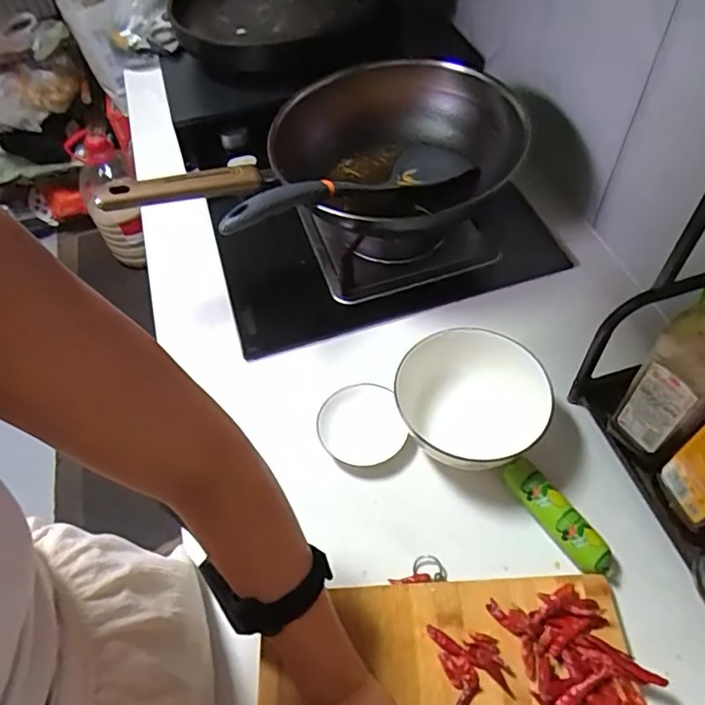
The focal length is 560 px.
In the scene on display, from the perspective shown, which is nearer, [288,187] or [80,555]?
[80,555]

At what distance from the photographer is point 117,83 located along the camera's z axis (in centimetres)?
147.5

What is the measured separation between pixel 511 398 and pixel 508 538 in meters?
0.139

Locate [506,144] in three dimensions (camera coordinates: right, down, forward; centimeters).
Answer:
(18.7, -25.3, 67.8)

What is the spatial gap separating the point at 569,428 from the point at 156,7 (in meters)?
0.977

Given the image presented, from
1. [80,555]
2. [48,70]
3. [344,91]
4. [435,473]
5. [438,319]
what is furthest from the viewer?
[48,70]

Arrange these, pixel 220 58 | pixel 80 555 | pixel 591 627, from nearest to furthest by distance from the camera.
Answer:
pixel 80 555 < pixel 591 627 < pixel 220 58

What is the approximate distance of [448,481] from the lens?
1.873 ft

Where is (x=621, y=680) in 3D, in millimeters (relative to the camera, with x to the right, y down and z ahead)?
(213, 260, 441)

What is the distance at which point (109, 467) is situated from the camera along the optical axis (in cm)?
31.3

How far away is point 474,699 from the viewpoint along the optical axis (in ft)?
1.469

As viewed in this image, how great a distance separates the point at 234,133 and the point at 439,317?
0.443 meters

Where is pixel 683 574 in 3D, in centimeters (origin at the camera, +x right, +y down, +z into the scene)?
(30.1, 20.2, 50.7)

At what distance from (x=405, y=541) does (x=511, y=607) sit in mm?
119

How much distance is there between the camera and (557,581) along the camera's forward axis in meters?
0.491

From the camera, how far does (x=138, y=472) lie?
32.1 cm

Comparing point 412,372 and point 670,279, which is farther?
point 412,372

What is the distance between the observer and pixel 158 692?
0.379 m

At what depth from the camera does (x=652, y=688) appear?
1.495 ft

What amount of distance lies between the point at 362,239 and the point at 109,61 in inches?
43.91

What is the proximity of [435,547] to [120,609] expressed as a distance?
298 mm

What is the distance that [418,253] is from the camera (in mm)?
752

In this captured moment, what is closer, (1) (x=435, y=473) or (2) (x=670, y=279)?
(2) (x=670, y=279)
